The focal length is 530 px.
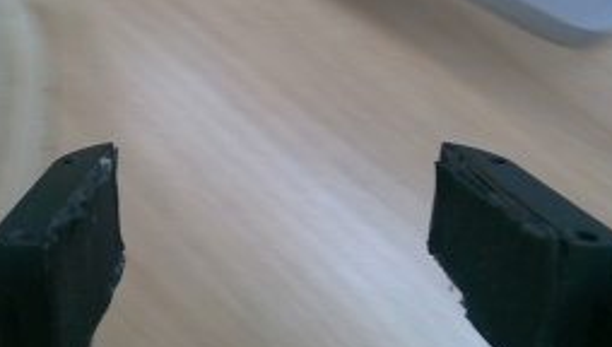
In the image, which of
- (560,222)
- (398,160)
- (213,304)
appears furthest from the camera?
(398,160)

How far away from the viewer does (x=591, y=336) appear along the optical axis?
78 mm

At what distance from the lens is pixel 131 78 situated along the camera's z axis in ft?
0.786

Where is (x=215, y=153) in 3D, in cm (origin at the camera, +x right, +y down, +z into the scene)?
(-4.0, -0.9, 22.6)

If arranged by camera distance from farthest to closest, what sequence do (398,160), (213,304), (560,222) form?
(398,160), (213,304), (560,222)

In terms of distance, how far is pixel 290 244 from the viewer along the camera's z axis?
211mm

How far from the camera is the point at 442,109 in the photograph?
237 mm

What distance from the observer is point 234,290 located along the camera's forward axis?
20.4 cm

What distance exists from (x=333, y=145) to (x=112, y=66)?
0.113 m

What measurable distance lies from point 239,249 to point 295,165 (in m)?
0.043

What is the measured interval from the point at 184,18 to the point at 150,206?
10.0 cm

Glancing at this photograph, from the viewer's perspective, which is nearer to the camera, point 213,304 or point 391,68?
point 213,304

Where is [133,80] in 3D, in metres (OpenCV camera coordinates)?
(-0.082, -0.044, 0.239)

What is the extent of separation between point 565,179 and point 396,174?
0.215ft

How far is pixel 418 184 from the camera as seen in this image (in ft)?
0.731

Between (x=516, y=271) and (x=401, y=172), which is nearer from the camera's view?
(x=516, y=271)

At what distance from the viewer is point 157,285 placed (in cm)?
20.3

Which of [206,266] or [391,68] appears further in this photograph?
[391,68]

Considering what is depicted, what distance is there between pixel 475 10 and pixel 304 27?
0.265 ft

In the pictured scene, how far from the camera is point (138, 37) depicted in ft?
0.816

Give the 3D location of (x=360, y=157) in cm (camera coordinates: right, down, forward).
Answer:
(2.2, -0.7, 22.7)

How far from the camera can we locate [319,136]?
0.230 metres

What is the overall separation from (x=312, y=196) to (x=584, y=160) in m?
0.110
